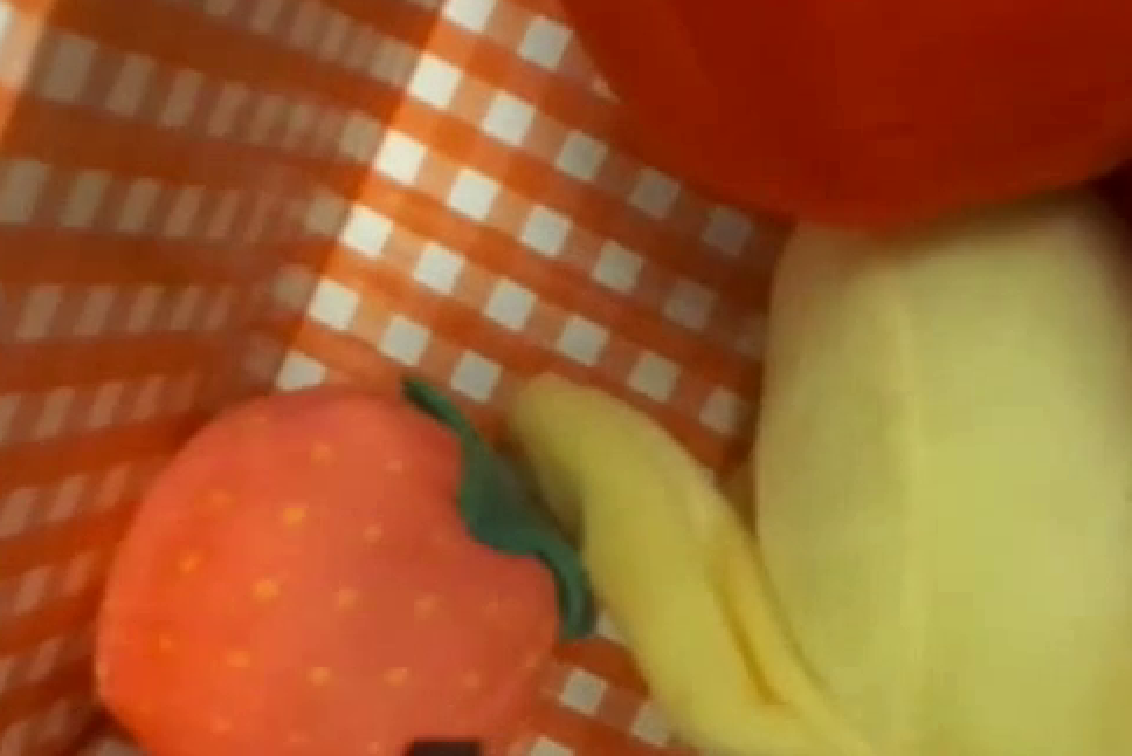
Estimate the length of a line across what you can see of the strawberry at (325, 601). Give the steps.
Physical size ≈ 5.4 cm
Opposite edges: (134, 740), (513, 466)
Size in pixels = sqrt((513 - 134)^2 + (740 - 466)^2) = 468 px
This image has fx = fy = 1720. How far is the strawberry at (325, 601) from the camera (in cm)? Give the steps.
Distance from the camera = focal length * physical size / size in pixels = 1720 * 5.4 / 468 = 19.8 cm
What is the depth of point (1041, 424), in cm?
18.6
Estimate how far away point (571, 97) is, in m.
0.225
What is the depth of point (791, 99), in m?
0.165
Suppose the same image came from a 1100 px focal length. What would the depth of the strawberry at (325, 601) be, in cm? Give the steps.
Distance from the camera = focal length * physical size / size in pixels = 1100 * 5.4 / 468 = 12.7 cm
